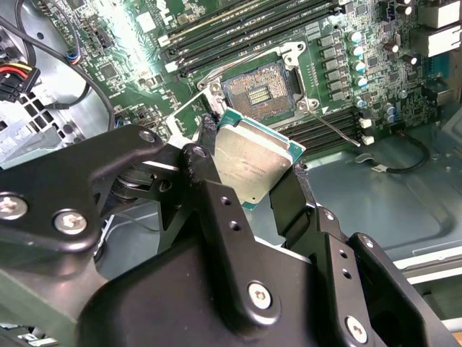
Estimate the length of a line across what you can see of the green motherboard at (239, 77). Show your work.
Real span: about 32.2 cm
Edges: (92, 77), (449, 77)
Apparent span = 449 - 92 = 357 px
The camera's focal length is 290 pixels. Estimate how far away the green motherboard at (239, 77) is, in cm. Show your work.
Depth = focal length * real span / apparent span = 290 * 32.2 / 357 = 26.2 cm
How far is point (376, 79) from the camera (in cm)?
26.3
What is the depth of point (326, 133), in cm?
29.3
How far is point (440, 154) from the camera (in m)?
0.248
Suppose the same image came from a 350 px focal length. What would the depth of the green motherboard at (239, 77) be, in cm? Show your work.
Depth = focal length * real span / apparent span = 350 * 32.2 / 357 = 31.6 cm
